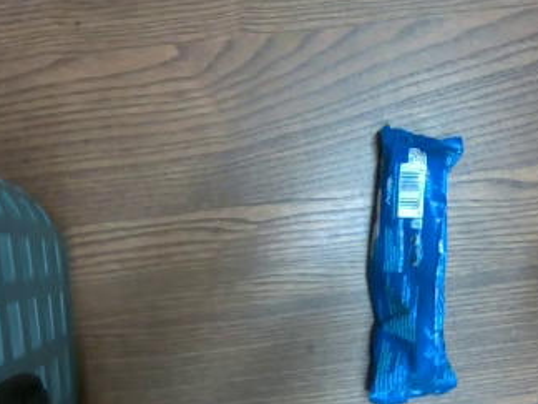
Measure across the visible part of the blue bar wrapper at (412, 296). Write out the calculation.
True size ≈ 18.1 cm
Edge pixels: (409, 397), (417, 134)
Size in the image = sqrt((417 - 409)^2 + (397 - 134)^2) = 263 px
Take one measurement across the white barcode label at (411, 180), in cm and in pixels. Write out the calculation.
True size ≈ 4.6 cm
Edge pixels: (409, 216), (414, 150)
Size in the image = sqrt((414 - 409)^2 + (216 - 150)^2) = 66 px
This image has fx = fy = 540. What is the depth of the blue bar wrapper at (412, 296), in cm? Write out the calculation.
Distance from the camera = focal length * true size / size in the image = 540 * 18.1 / 263 = 37.2 cm
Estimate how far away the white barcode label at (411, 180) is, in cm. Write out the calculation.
Distance from the camera = focal length * true size / size in the image = 540 * 4.6 / 66 = 37.6 cm
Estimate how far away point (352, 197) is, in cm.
39.3
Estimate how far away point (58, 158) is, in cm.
38.4
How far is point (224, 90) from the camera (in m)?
0.393
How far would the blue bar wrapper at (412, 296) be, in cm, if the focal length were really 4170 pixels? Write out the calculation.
Distance from the camera = focal length * true size / size in the image = 4170 * 18.1 / 263 = 287.0 cm
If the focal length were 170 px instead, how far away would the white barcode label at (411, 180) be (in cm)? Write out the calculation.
Distance from the camera = focal length * true size / size in the image = 170 * 4.6 / 66 = 11.8 cm
